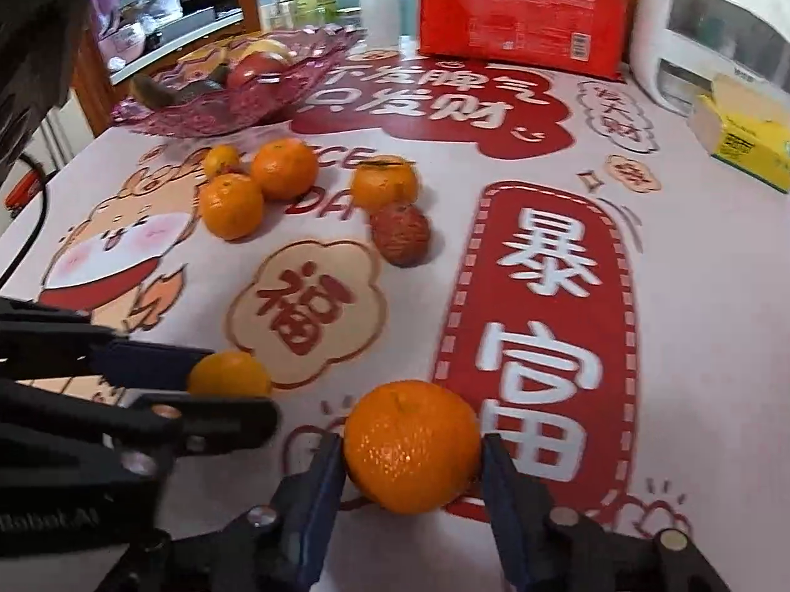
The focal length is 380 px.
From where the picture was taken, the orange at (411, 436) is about 4.1 inches away.
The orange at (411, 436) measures 1.6 inches across.
